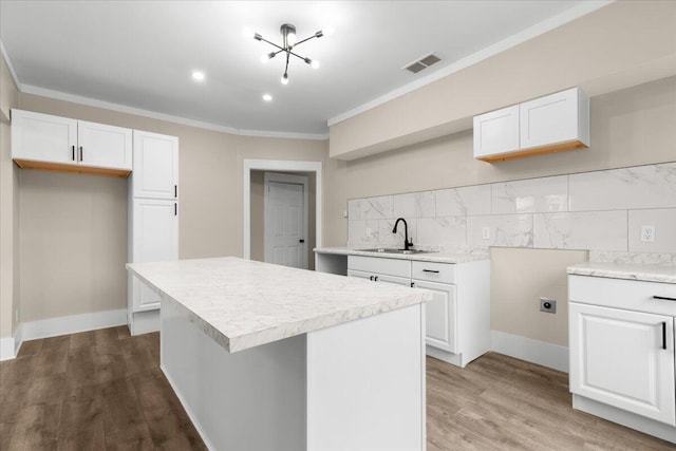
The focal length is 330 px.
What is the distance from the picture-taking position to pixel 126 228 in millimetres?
3869

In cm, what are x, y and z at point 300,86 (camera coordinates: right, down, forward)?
(-38, -141, 334)

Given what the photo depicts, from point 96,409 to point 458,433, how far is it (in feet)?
7.19

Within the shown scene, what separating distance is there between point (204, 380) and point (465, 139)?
2.92 metres

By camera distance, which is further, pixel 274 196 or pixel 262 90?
pixel 274 196

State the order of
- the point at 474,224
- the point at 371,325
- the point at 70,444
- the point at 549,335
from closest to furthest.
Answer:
the point at 371,325, the point at 70,444, the point at 549,335, the point at 474,224

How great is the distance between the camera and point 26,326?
3.31 metres

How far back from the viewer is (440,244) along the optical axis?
11.1ft

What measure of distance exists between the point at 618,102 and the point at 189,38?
315cm

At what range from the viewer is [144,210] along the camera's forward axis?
355cm

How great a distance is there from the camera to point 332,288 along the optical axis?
130 cm

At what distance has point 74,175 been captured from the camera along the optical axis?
355 cm

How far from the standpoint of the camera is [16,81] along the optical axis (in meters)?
3.12

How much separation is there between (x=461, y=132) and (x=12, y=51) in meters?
3.91

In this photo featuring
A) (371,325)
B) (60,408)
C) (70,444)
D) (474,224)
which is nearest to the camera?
(371,325)

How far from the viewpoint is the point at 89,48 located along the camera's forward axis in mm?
2631

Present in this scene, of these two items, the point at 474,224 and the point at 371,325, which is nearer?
the point at 371,325

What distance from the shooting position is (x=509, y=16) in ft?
7.43

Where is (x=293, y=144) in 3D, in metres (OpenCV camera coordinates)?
(-0.67, -1.22, 4.95)

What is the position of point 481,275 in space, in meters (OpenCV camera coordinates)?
(1.26, 0.44, 2.91)

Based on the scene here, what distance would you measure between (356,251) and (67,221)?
310cm

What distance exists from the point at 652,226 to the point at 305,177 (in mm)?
4835

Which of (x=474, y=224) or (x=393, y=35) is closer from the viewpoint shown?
(x=393, y=35)
